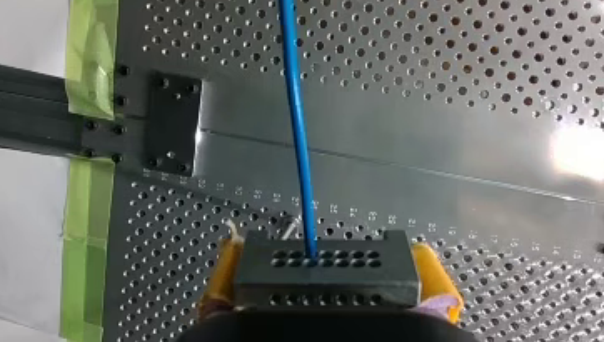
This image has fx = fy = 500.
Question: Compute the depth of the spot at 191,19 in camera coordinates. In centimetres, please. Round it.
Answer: 50cm

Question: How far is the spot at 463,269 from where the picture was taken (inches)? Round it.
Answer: 20in

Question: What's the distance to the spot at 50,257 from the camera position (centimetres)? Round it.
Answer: 56cm

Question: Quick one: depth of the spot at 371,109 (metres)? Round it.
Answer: 0.49m

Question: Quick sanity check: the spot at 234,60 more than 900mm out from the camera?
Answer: No

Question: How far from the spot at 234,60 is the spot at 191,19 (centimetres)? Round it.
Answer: 6cm

